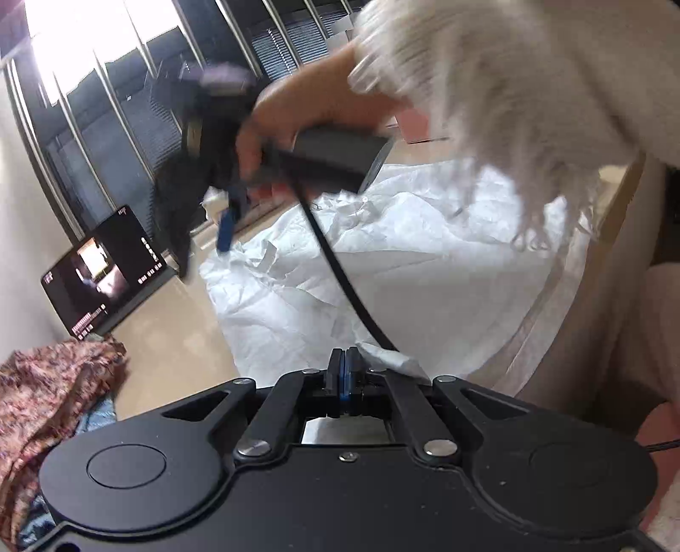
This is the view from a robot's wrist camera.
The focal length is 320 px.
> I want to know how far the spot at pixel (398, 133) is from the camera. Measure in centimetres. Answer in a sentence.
The estimated depth of the spot at pixel (398, 133) from the camera is 66.0 cm.
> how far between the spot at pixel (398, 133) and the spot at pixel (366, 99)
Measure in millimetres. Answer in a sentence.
The actual distance between the spot at pixel (398, 133) and the spot at pixel (366, 99) is close to 545 mm.
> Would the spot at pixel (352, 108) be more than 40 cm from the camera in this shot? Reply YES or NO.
NO
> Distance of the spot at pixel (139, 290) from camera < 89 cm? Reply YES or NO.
YES
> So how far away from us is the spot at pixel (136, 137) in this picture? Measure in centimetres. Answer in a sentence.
The distance between the lens and the spot at pixel (136, 137) is 62.9 cm.
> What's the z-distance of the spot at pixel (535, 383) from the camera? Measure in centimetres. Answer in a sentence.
The spot at pixel (535, 383) is at a depth of 12.0 cm.
